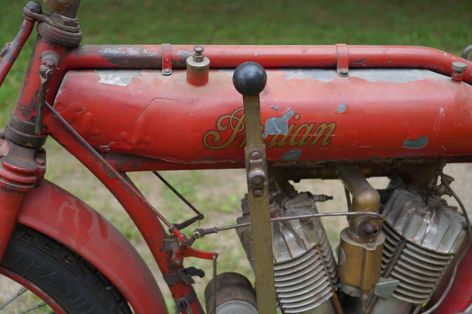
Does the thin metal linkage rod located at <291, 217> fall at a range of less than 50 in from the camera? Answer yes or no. Yes.
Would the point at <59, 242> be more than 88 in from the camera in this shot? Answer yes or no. No.
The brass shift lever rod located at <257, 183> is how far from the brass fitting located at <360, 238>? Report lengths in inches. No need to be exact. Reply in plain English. Measured point to point, the brass fitting located at <360, 238> and the brass shift lever rod located at <257, 183> are 10 in apart.
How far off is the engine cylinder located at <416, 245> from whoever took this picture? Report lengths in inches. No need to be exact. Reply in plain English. The depth of the engine cylinder located at <416, 245> is 40 in.
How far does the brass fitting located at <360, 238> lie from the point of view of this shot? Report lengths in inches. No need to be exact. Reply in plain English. The distance between the lens and the brass fitting located at <360, 238> is 39 in.
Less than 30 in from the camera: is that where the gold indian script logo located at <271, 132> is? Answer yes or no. No.
